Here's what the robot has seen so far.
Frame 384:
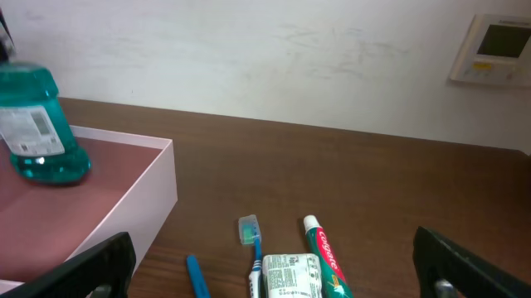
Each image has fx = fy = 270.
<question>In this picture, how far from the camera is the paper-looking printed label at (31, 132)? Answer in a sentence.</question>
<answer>Looking through the camera, the paper-looking printed label at (31, 132) is about 0.281 metres away.</answer>
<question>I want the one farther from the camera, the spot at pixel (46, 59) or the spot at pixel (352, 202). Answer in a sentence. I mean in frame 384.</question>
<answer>Between the spot at pixel (46, 59) and the spot at pixel (352, 202), the greater distance from the camera belongs to the spot at pixel (46, 59).</answer>
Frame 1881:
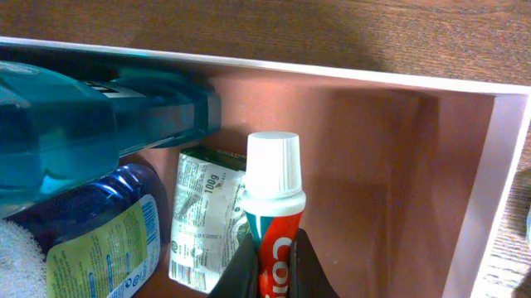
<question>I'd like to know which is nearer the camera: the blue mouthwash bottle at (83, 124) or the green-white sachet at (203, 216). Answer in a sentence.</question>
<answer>In the comparison between the blue mouthwash bottle at (83, 124) and the green-white sachet at (203, 216), the closer to the camera is the blue mouthwash bottle.</answer>
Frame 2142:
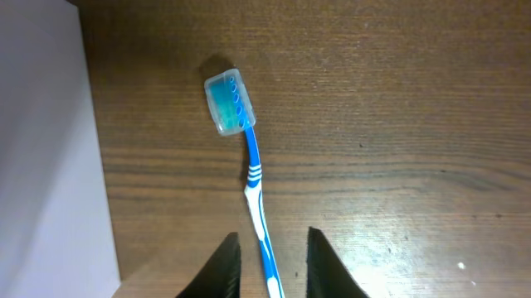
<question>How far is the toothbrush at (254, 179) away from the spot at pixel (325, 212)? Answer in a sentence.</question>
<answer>Between the toothbrush at (254, 179) and the spot at pixel (325, 212), the distance is 0.056 metres.</answer>
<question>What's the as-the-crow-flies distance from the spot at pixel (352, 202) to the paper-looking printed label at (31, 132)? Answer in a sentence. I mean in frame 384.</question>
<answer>The real-world distance between the spot at pixel (352, 202) and the paper-looking printed label at (31, 132) is approximately 0.405 metres.</answer>
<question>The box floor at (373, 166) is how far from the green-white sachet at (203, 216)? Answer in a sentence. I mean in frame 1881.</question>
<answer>distance from the green-white sachet at (203, 216) to the box floor at (373, 166) is roughly 0.107 metres</answer>
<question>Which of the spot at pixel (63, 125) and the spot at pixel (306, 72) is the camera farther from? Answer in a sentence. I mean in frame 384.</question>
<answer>Of the pair the spot at pixel (63, 125) and the spot at pixel (306, 72), the one farther out is the spot at pixel (306, 72).</answer>
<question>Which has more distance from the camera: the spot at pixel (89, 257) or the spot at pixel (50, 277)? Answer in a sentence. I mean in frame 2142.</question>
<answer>Of the spot at pixel (50, 277) and the spot at pixel (89, 257), the one farther from the camera is the spot at pixel (89, 257).</answer>
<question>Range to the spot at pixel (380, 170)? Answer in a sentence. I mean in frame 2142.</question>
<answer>The z-distance from the camera to the spot at pixel (380, 170) is 0.186 metres.</answer>
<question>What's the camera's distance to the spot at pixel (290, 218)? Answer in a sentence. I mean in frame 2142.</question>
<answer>The spot at pixel (290, 218) is at a depth of 0.190 metres.</answer>
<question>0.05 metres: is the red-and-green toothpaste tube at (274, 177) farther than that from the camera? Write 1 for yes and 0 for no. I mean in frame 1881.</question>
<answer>1</answer>
